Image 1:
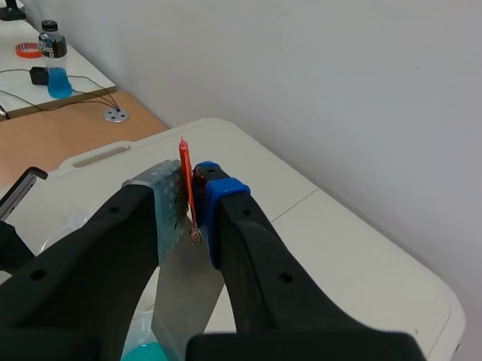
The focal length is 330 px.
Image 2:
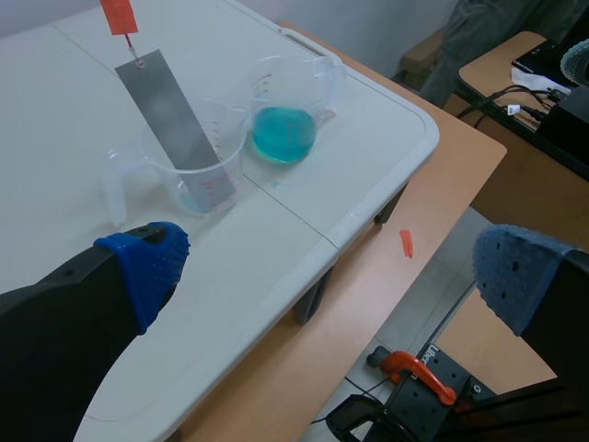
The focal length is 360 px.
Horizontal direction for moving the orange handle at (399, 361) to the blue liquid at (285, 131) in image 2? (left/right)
Left
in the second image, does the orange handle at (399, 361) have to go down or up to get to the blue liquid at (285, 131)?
Up
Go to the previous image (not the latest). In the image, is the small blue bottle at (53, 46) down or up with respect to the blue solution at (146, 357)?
Up
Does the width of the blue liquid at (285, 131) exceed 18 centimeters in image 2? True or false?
False
